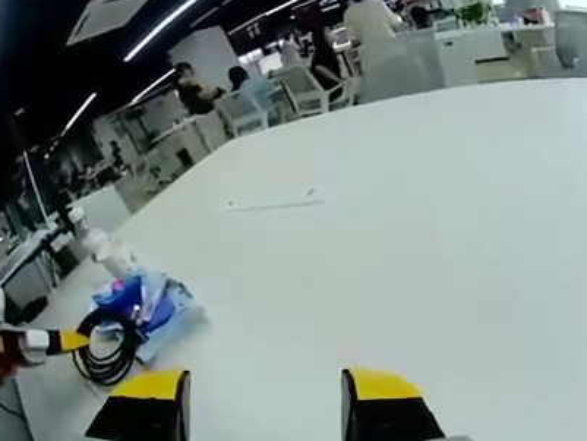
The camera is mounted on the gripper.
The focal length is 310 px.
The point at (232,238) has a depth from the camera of 52.4 cm.
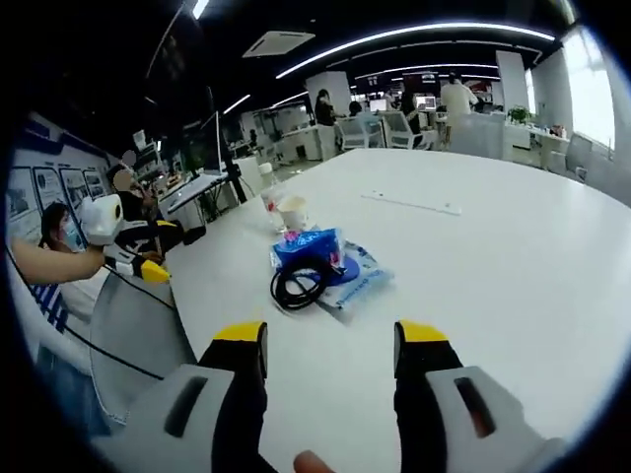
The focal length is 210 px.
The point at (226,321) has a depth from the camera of 31.1 cm.
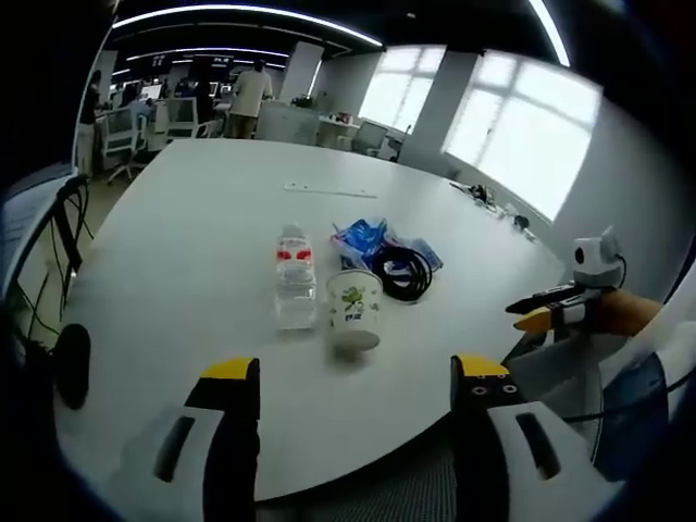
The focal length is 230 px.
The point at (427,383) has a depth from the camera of 25.1 cm.
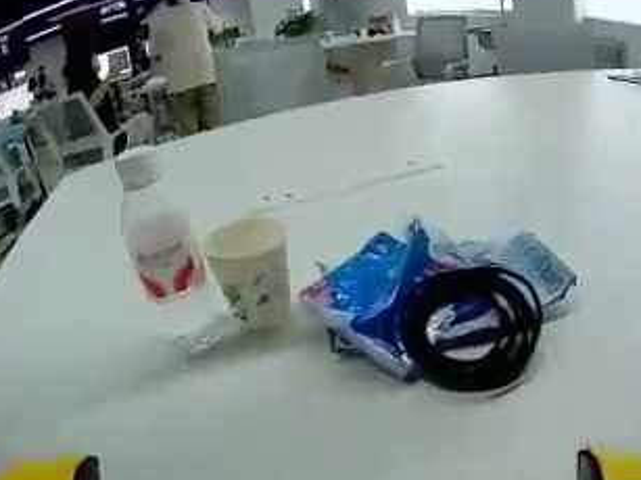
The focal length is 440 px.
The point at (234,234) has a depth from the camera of 37.8 cm.
